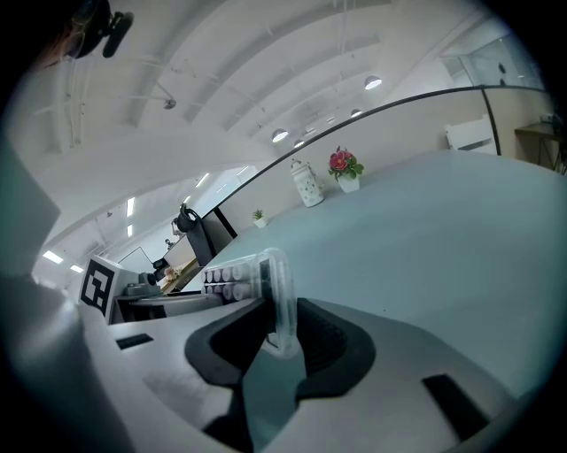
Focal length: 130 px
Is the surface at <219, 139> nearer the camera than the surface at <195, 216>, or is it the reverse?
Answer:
The surface at <195, 216>
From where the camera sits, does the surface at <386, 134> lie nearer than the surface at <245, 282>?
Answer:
No
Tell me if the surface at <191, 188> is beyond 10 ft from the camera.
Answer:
Yes
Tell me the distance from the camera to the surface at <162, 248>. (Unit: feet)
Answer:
13.5 ft
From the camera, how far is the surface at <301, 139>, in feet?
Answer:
17.0 ft
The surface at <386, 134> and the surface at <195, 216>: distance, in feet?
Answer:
3.9 ft
